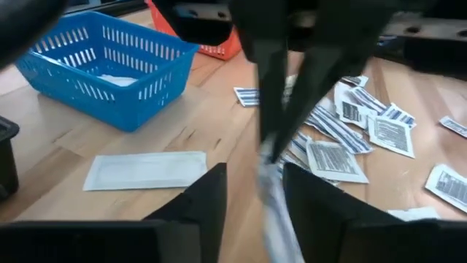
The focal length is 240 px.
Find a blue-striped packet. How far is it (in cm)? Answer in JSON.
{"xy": [395, 113], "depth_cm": 30.6}
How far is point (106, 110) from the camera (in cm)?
20.5
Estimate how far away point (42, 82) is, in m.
0.22
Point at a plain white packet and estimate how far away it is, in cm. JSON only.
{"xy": [161, 170], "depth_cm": 19.2}
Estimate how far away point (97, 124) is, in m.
0.22
